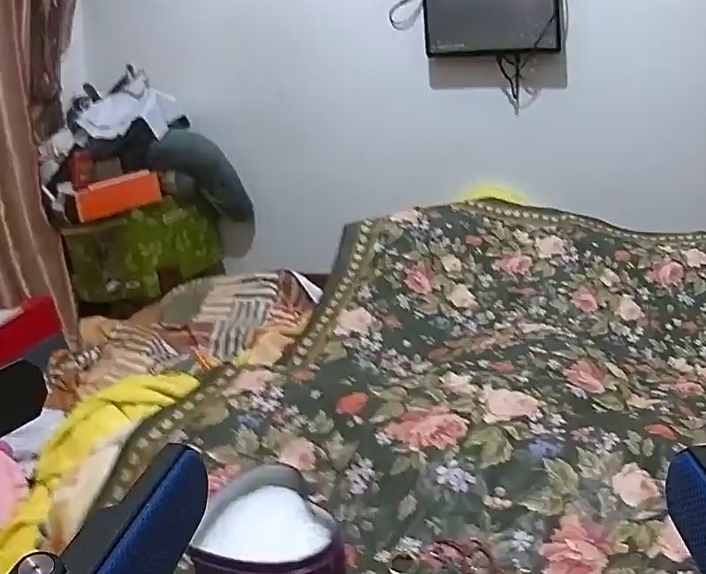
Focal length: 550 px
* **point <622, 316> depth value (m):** 0.73
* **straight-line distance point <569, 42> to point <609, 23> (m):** 0.14
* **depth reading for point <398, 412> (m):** 0.45
